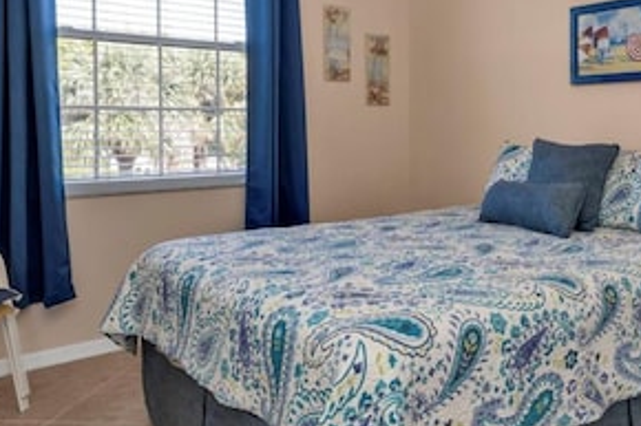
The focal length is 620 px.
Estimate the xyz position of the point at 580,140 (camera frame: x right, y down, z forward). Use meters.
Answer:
(1.41, -0.39, 3.16)

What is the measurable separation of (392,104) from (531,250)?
92.2 inches

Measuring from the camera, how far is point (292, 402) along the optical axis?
1.51m

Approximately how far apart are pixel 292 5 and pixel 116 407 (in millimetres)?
2305

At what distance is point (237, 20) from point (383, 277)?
2.43 metres

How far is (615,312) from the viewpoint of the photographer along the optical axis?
185cm

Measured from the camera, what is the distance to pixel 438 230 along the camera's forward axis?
2.71 m

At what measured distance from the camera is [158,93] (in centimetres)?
370

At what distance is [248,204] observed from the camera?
151 inches

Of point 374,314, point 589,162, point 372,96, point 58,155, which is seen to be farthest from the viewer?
point 372,96

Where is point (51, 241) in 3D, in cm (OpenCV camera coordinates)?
(-122, 11, 335)

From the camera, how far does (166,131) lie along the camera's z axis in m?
3.75

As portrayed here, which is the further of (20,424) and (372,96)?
(372,96)

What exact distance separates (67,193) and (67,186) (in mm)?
33

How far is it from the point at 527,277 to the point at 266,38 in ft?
7.93

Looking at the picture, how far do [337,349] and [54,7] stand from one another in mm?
2591

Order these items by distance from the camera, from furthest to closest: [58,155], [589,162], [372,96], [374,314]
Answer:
[372,96]
[58,155]
[589,162]
[374,314]

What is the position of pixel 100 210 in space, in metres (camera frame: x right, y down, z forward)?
(-1.08, -0.03, 3.58)

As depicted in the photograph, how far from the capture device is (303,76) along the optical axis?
395cm

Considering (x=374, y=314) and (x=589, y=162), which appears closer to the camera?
(x=374, y=314)

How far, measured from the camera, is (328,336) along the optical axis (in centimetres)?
149

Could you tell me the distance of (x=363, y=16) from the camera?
419 centimetres

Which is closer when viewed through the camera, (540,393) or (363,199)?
(540,393)
